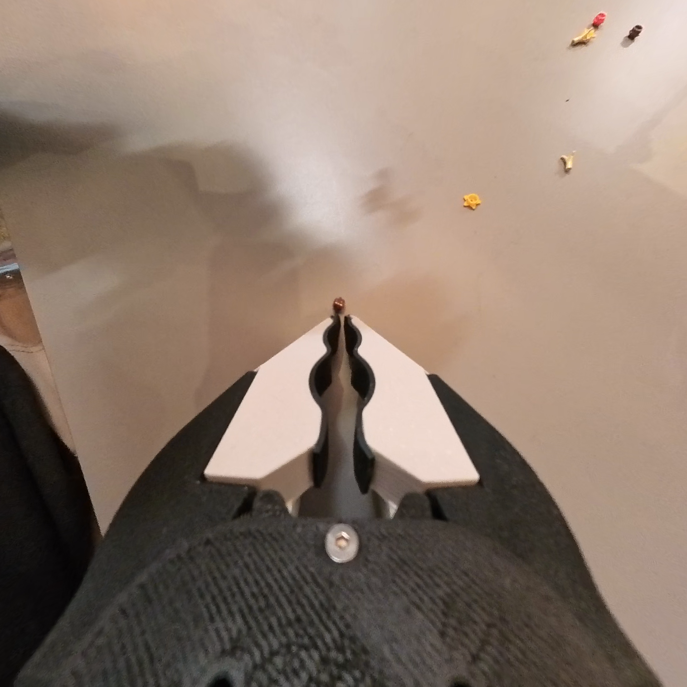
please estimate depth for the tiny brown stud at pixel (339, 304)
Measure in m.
About 0.155 m

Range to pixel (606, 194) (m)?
About 0.178 m

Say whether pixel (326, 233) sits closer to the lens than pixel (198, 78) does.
Yes

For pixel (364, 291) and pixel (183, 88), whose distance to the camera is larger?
Pixel (183, 88)

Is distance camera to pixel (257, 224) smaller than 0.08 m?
No

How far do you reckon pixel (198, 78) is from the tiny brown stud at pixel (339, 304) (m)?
About 0.200 m

